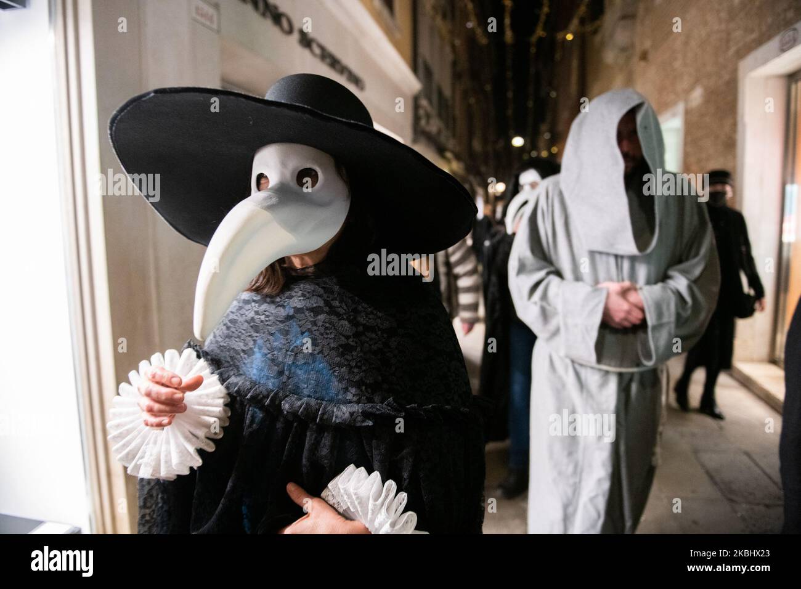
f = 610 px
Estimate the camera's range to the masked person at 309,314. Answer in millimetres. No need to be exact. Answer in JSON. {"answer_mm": 827}
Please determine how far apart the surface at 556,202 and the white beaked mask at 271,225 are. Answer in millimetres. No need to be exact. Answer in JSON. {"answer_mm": 678}
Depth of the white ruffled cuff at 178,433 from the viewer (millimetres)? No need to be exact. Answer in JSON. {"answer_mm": 796}
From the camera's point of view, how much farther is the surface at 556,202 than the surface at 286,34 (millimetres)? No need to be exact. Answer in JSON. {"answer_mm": 250}
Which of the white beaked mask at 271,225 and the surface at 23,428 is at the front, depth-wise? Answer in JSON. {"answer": "white beaked mask at 271,225"}
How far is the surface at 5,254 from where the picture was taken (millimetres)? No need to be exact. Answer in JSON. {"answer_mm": 1018}
